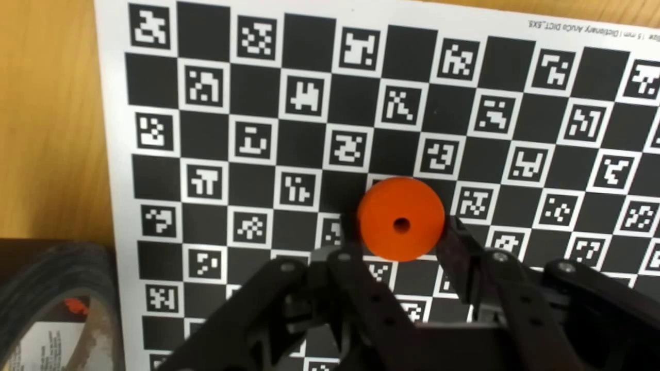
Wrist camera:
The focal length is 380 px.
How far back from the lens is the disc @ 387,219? It's roughly 0.156m from the lens.
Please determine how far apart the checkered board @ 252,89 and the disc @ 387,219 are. My estimate is 0.076m.
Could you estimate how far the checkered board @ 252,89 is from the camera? Close to 0.151m.
